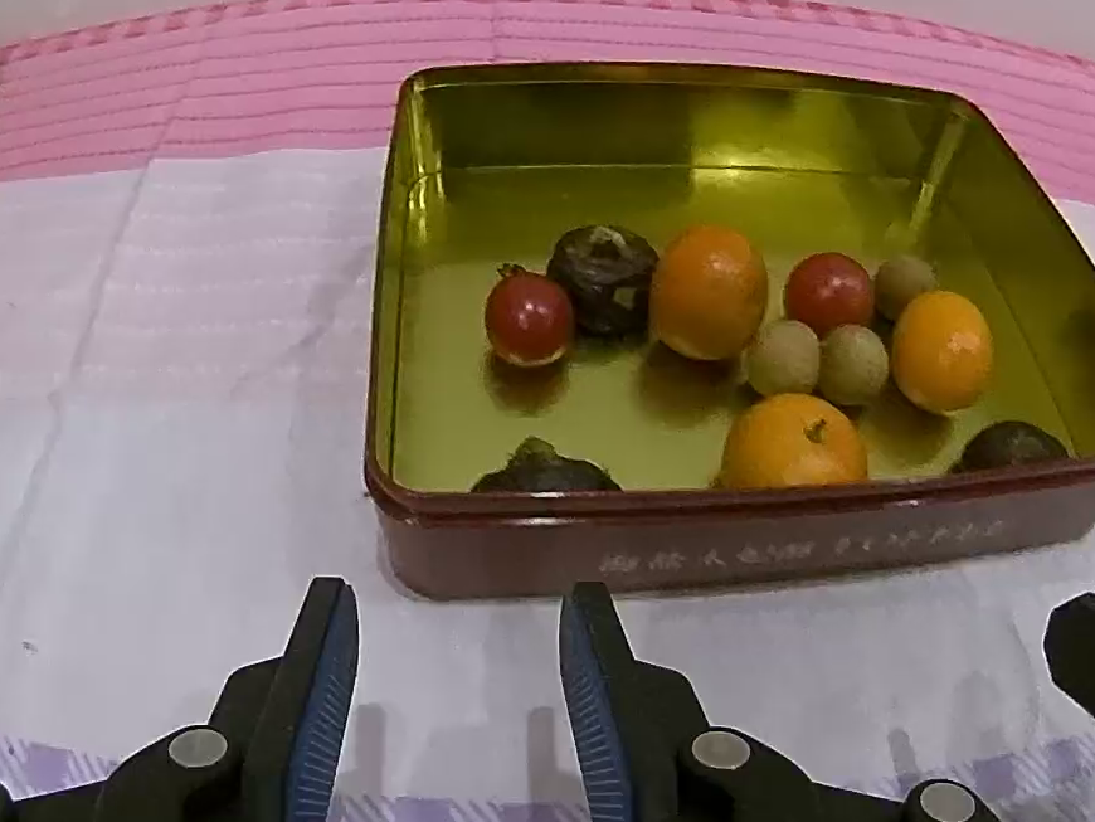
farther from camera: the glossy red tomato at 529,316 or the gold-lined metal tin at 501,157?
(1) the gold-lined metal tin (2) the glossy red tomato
1
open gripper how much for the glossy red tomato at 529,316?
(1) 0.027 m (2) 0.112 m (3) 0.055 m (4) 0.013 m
1
